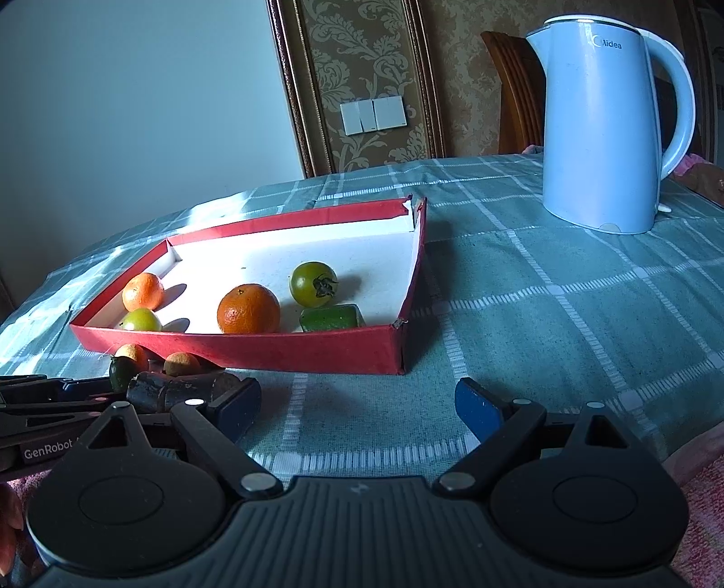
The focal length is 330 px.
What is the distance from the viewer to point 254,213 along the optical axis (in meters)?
0.505

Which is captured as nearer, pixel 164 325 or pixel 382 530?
pixel 382 530

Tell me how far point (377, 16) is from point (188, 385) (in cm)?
96.9

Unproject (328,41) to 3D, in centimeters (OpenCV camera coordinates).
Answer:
(-7.6, -66.6, 68.1)

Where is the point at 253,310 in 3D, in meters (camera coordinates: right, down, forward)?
(-0.067, 0.006, 0.209)

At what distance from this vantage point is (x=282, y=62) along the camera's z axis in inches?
26.53

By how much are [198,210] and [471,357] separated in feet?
2.065

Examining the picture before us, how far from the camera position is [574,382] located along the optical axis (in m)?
0.150

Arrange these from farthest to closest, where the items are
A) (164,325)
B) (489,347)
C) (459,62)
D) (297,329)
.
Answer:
1. (459,62)
2. (164,325)
3. (297,329)
4. (489,347)

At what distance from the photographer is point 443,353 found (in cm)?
19.0

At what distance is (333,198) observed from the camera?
48.4 centimetres

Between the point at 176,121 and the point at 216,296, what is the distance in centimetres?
75.1

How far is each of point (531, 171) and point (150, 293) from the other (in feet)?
1.856

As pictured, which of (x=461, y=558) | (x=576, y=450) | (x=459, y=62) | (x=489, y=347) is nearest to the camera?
(x=461, y=558)

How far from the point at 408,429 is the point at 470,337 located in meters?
0.074

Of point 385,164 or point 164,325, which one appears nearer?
point 164,325

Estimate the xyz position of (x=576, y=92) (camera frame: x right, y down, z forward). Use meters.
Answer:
(0.218, -0.208, 0.238)

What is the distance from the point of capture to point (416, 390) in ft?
0.561

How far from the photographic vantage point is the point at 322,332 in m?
0.168

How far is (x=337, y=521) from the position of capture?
46 mm

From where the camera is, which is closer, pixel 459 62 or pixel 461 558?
pixel 461 558

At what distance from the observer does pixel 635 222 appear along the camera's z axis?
10.19 inches

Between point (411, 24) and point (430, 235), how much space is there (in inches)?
31.37
